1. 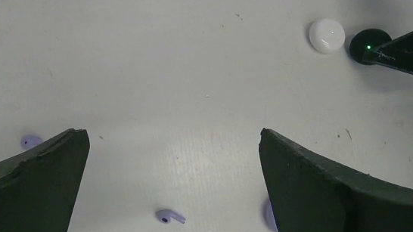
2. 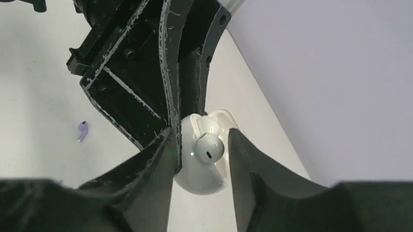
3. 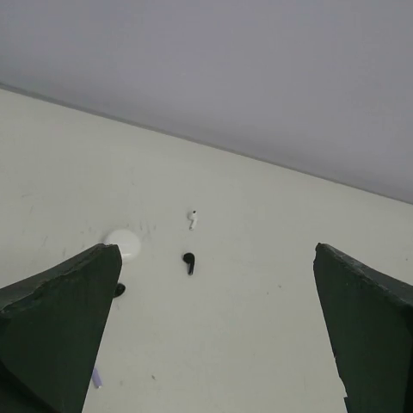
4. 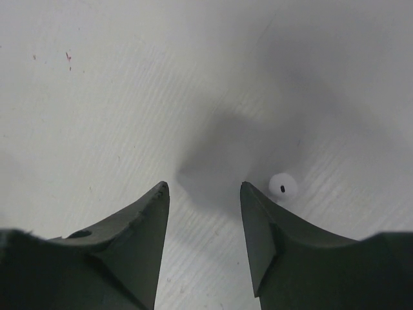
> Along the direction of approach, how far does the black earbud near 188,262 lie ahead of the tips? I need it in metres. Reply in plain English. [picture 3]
Roughly 0.167 m ahead of the tips.
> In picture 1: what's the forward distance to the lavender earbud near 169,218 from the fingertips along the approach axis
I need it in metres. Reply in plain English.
That'd be 0.024 m.
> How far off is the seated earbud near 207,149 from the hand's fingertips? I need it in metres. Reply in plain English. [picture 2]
I estimate 0.009 m.
